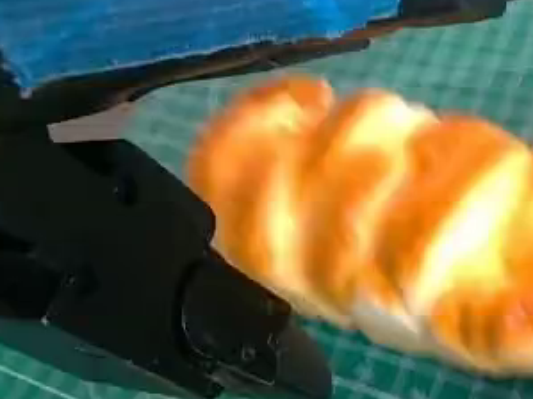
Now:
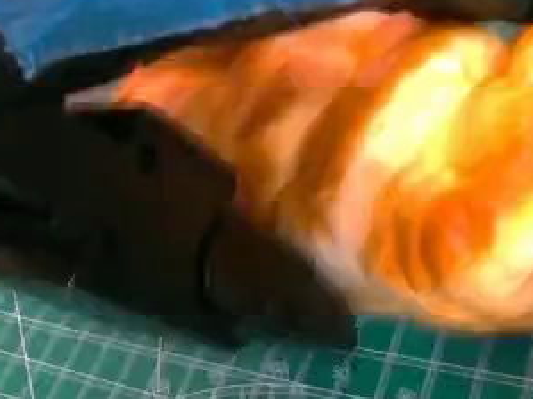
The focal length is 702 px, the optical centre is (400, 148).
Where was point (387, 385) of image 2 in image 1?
[402, 384]
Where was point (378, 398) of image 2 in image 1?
[394, 393]
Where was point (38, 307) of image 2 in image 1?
hidden
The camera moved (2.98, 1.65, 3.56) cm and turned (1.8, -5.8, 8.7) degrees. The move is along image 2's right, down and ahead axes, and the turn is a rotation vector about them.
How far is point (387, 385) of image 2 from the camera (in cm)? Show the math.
Same point in image 1: (402, 384)
Lens distortion: small
Without the rotation = (402, 384) rotated by (-1.8, 5.8, -8.7) degrees = (512, 402)
Disparity in x = 512 − 387 = 125 px
Pixels from centre = 512 − 400 = 112 px
Depth = (focal length × move right − pixels from centre × move ahead) ÷ disparity = (702 × 2.98 − 112 × 3.56) ÷ 125 = (2091.96 − 398.72) ÷ 125 = 1693.24 ÷ 125 = 13.5 cm
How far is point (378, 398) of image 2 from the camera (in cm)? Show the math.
Same point in image 1: (394, 393)
Lens distortion: small
Without the rotation = (394, 393) rotated by (-1.8, 5.8, -8.7) degrees = (505, 412)
Disparity in x = 505 − 378 = 127 px
Pixels from centre = 505 − 400 = 105 px
Depth = (focal length × move right − pixels from centre × move ahead) ÷ disparity = (702 × 2.98 − 105 × 3.56) ÷ 127 = (2091.96 − 373.8) ÷ 127 = 1718.16 ÷ 127 = 13.5 cm
